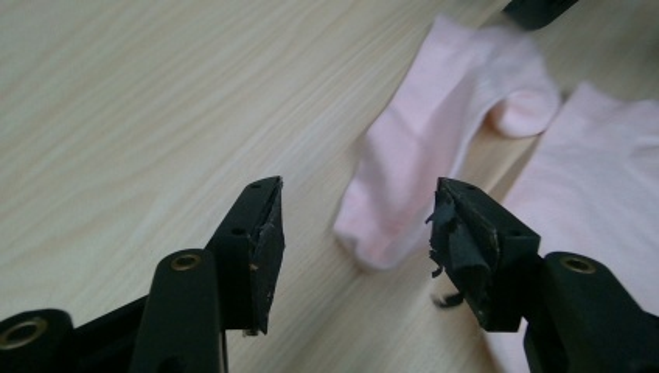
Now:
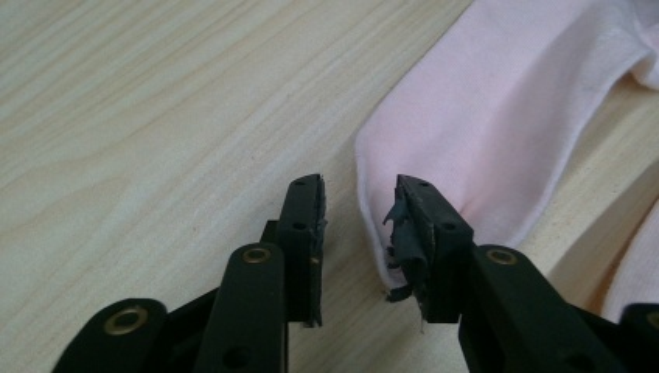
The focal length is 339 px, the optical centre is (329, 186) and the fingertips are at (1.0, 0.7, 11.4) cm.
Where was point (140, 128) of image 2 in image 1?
[163, 156]
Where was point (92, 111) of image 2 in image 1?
[125, 146]
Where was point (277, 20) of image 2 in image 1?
[258, 77]
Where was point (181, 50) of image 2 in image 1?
[190, 100]
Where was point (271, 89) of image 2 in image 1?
[257, 125]
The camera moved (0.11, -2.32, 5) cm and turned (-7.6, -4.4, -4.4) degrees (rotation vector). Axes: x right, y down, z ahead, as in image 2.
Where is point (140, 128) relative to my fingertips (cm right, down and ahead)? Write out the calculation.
Same point in image 1: (163, 156)
Lens distortion: small
Without the rotation = (163, 156) rotated by (7.6, 4.4, 4.4) degrees = (195, 100)
Shift in x = 195 − 140 = 55 px
Pixels from centre = 195 − 329 = -134 px
Depth = (focal length × move right − pixels from centre × move ahead) ÷ shift = (339 × 0.11 − (-134) × 5) ÷ 55 = (37.29 − (-670)) ÷ 55 = 707.29 ÷ 55 = 12.9 cm
Right of the camera = (x − centre x) × depth ÷ focal length = (140 − 329) × 12.9 ÷ 339 = -7.2 cm
Down from the camera = (y − centre y) × depth ÷ focal length = (128 − 186) × 12.9 ÷ 339 = -2.2 cm
From the fingertips = (right, down, depth) − fingertips = (-7.2, -2.2, 12.9) − (1.0, 0.7, 11.4) = (-8.2, -2.9, 1.5) cm
Between the fingers? no
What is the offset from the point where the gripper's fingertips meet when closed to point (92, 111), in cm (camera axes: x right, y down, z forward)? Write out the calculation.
Same point in image 1: (125, 146)
Lens distortion: small
Without the rotation = (125, 146) rotated by (7.6, 4.4, 4.4) degrees = (159, 88)
Shift in x = 159 − 92 = 67 px
Pixels from centre = 159 − 329 = -170 px
Depth = (focal length × move right − pixels from centre × move ahead) ÷ shift = (339 × 0.11 − (-170) × 5) ÷ 67 = (37.29 − (-850)) ÷ 67 = 887.29 ÷ 67 = 13.2 cm
Right of the camera ≈ -9.4 cm
Down from the camera ≈ -3.0 cm
From the fingertips = (right, down, depth) − fingertips = (-9.4, -3.0, 13.2) − (1.0, 0.7, 11.4) = (-10.4, -3.7, 1.8) cm
Between the fingers? no
